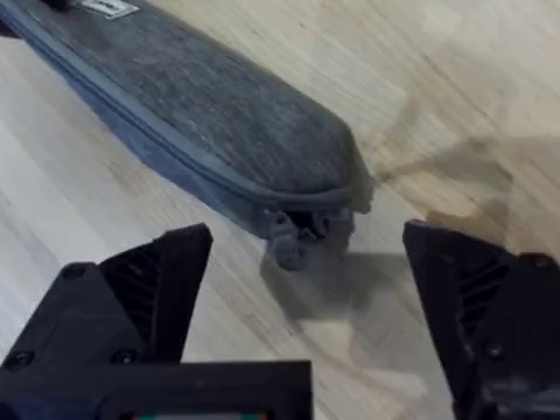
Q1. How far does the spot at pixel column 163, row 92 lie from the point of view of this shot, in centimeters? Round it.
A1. 21 centimeters

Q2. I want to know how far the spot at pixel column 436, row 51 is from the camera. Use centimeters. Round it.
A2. 23 centimeters

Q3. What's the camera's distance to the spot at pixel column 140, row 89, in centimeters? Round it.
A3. 21 centimeters

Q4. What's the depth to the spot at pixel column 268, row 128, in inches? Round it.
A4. 8 inches

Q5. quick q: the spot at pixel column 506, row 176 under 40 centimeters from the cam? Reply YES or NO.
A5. YES

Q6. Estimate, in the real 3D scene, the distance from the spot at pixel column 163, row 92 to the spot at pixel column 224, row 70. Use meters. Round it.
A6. 0.04 meters

